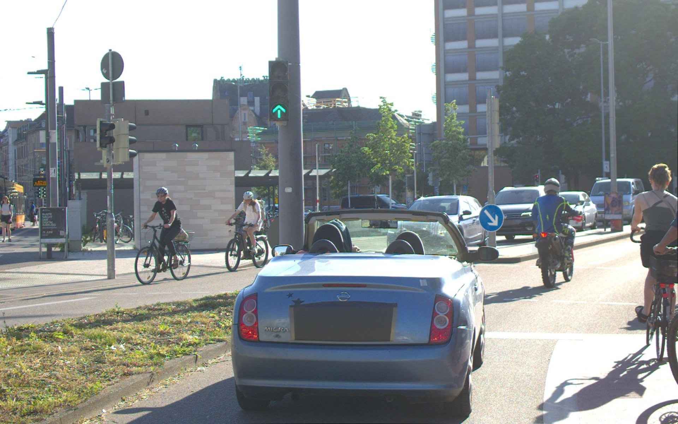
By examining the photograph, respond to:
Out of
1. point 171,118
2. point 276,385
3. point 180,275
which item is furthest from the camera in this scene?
point 171,118

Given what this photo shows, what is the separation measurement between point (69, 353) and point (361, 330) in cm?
369

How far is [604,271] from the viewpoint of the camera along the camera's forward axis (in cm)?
2291

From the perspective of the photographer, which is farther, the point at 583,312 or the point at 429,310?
the point at 583,312

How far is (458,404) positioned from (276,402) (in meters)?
1.17

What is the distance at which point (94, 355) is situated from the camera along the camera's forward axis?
409 inches

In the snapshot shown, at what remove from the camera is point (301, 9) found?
16.2 metres

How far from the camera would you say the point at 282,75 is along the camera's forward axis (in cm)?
1597

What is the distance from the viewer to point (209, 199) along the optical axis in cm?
3446

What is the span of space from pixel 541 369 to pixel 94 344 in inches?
159

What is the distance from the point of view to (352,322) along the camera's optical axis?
7.76 m

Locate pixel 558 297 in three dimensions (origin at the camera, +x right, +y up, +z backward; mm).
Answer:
(3244, -1311, -17742)

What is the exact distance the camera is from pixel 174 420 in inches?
322

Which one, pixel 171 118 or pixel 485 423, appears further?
pixel 171 118

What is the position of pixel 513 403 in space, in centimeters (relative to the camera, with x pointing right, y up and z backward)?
(131, -144, -897)

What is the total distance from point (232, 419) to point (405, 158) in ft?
152

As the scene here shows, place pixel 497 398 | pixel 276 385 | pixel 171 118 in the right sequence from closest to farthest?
pixel 276 385 → pixel 497 398 → pixel 171 118

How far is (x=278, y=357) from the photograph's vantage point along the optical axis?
778cm

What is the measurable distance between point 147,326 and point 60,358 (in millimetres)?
2235

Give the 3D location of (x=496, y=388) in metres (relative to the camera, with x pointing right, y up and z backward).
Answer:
(1.30, -1.46, -9.87)

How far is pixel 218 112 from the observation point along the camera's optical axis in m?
72.4

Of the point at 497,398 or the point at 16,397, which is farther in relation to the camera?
the point at 497,398

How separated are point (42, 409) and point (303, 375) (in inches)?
69.1
